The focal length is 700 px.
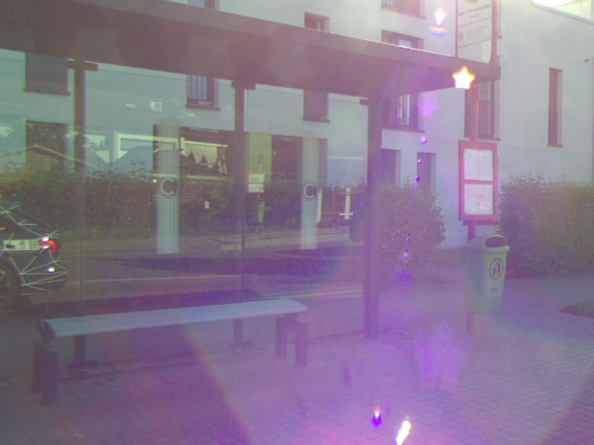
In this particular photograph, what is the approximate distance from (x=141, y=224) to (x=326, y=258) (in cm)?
255

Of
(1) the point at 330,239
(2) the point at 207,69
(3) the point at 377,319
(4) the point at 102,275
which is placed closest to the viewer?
(2) the point at 207,69

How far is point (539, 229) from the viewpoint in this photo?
11.7 metres

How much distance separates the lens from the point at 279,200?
9196mm

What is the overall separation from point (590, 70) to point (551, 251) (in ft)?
40.2

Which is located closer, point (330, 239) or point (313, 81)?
point (313, 81)

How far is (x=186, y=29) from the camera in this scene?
4404 mm

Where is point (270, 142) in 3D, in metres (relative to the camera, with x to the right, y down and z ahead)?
(-0.54, -1.66, 15.47)

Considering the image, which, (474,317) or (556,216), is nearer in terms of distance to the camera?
(474,317)

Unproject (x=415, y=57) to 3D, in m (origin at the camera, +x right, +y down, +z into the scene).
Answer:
(0.84, -1.12, 4.90)

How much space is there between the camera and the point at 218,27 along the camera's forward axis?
4.32 metres

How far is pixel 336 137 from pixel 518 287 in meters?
7.41

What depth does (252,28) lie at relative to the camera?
4264 mm

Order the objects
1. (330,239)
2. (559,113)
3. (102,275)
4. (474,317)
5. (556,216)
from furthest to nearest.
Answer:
1. (559,113)
2. (556,216)
3. (330,239)
4. (102,275)
5. (474,317)

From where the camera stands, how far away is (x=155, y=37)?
467 cm

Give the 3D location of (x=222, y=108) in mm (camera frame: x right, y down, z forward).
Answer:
(-1476, -2259, 14881)

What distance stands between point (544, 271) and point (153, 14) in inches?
399

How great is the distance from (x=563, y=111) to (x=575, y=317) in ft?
50.0

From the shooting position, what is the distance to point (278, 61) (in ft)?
17.2

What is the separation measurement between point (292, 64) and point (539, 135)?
55.2 feet

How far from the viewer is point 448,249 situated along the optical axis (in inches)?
618

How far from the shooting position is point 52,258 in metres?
7.90
